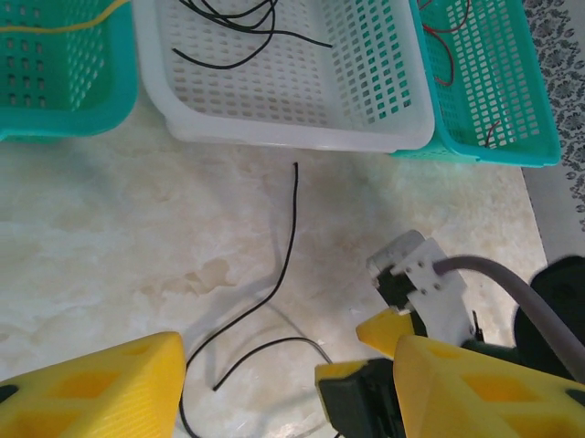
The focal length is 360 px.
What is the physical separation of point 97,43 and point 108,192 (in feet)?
0.363

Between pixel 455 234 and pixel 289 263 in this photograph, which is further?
pixel 455 234

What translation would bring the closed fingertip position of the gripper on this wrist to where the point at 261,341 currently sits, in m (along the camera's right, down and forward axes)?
(-0.023, 0.073, 0.227)

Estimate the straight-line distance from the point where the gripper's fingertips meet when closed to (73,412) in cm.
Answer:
5.0

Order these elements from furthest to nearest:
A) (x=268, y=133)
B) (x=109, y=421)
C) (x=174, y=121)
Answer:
(x=268, y=133) > (x=174, y=121) > (x=109, y=421)

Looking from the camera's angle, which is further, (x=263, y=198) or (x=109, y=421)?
(x=263, y=198)

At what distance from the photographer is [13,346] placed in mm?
234

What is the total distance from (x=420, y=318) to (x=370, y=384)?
0.163 ft

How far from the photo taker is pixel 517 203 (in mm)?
597

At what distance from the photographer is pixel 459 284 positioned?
0.739 feet

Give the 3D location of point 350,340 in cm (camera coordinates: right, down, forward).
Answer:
(6.6, 12.2, 36.9)

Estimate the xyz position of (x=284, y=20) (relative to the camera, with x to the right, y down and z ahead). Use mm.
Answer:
(-2, -229, 406)

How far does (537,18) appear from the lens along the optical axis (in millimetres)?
648

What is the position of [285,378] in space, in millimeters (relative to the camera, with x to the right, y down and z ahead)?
(-1, 142, 325)

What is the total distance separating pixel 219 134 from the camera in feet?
0.747

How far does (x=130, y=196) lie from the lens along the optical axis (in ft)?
0.953

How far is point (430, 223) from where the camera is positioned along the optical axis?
1.547ft

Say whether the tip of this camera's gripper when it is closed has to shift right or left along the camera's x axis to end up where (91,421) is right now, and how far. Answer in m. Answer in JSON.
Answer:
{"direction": "left", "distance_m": 0.031}

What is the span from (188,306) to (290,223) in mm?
127

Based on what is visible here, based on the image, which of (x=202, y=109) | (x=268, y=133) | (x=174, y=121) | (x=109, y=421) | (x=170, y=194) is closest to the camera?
(x=109, y=421)

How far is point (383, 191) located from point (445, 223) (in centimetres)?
11.6

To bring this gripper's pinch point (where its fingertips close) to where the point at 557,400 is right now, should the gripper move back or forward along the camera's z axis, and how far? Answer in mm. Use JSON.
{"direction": "back", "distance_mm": 32}

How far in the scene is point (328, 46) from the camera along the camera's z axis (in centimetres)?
41.4

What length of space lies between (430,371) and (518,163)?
0.427m

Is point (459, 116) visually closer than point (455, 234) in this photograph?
No

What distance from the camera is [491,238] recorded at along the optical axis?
536mm

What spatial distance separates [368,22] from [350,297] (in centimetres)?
29.5
